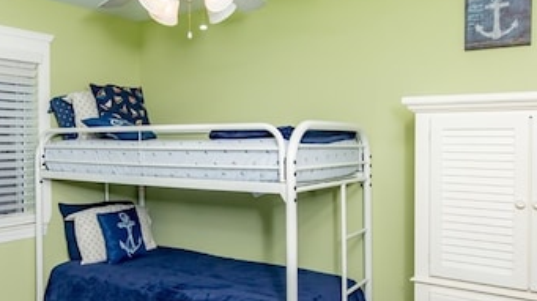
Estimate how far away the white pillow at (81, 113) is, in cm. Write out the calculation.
Opposite edges: (73, 91), (85, 139)
Physical span ~ 32.5 cm
Span in pixels = sqrt((85 - 73)**2 + (139 - 91)**2) = 49 px
Focal length ~ 550 px
Depth = focal length * physical span / span in pixels = 550 * 32.5 / 49 = 364.8 cm
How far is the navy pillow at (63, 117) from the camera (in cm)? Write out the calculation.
Opposite edges: (58, 95), (68, 139)
Physical span ~ 29.4 cm
Span in pixels = sqrt((68 - 58)**2 + (139 - 95)**2) = 45 px
Depth = focal length * physical span / span in pixels = 550 * 29.4 / 45 = 359.3 cm
